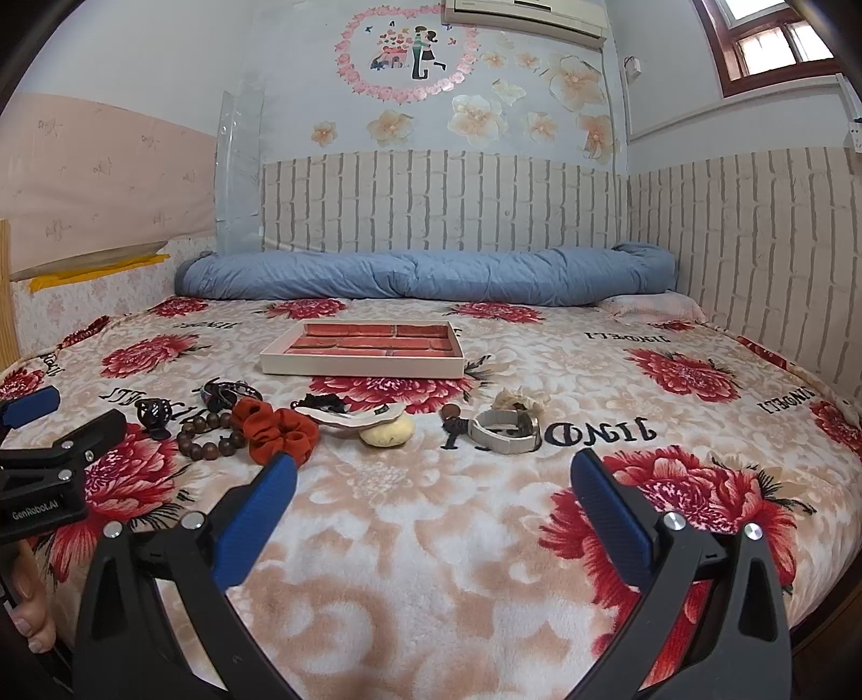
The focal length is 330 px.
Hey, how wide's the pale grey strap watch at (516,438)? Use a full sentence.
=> The physical width of the pale grey strap watch at (516,438) comes out to 8.0 centimetres.
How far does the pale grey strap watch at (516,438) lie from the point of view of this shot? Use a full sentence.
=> The camera sees the pale grey strap watch at (516,438) at a depth of 33.4 centimetres.
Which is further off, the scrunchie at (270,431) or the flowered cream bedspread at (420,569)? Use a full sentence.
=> Between the scrunchie at (270,431) and the flowered cream bedspread at (420,569), the more distant from the lens is the scrunchie.
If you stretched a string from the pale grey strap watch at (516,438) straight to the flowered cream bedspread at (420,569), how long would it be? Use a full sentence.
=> The actual distance between the pale grey strap watch at (516,438) and the flowered cream bedspread at (420,569) is close to 18.4 centimetres.
